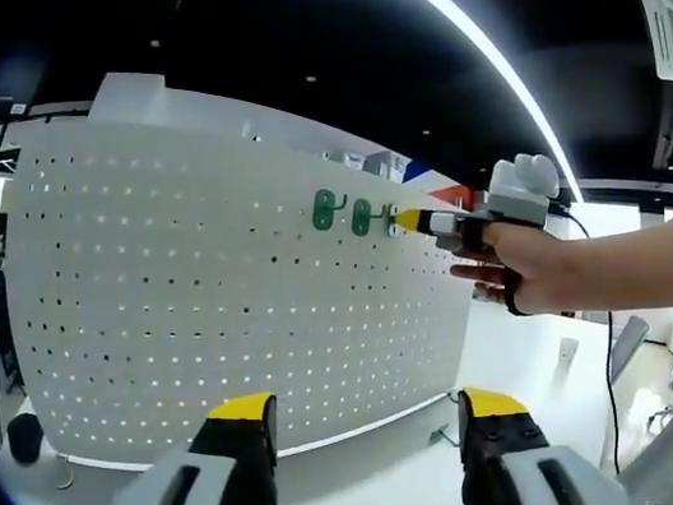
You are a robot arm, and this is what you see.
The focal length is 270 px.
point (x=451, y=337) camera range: 46 cm.
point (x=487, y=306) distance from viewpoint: 161 cm.
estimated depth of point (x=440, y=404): 43 cm.
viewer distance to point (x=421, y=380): 42 cm.
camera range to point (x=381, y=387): 36 cm.
